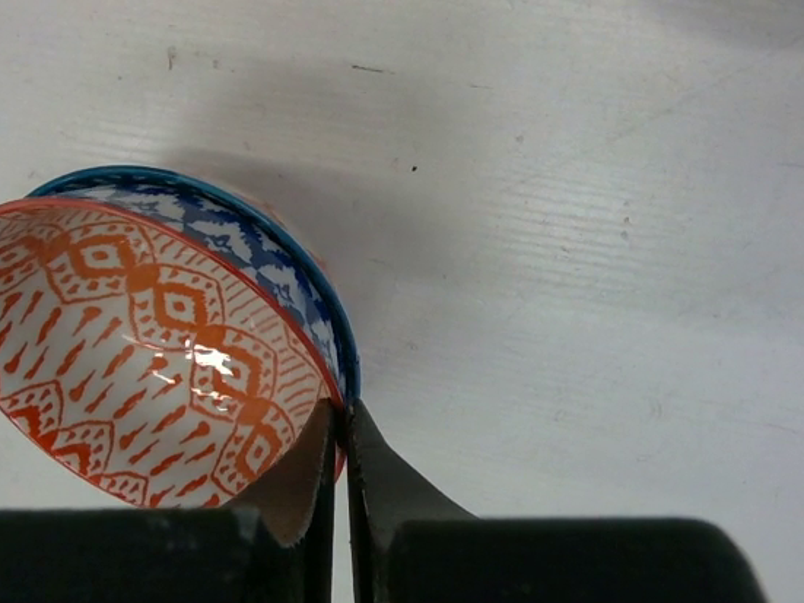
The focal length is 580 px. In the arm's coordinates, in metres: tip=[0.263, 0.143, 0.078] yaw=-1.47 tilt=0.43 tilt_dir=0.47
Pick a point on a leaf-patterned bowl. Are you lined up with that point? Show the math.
Leaf-patterned bowl: at (148, 324)
Where the gripper would land: (374, 297)
Error right in the picture ≈ -0.068 m
Error up in the picture ≈ 0.002 m
Picture right, in the arm's axes = (cos(yaw), sin(yaw)) = (cos(-1.47), sin(-1.47)) = (0.101, -0.995)
Picture up, in the arm's axes = (-sin(yaw), cos(yaw)) = (0.995, 0.101)
Move = error right × picture right + error up × picture up = -0.068 × (0.101, -0.995) + 0.002 × (0.995, 0.101) = (-0.005, 0.068) m
New position = tip + move = (0.263, 0.143) + (-0.005, 0.068) = (0.258, 0.211) m
Distance to move = √((-0.005)² + 0.068²) = 0.068 m
Lined up (within 0.02 m)? 0.068 ≥ 0.02, so no
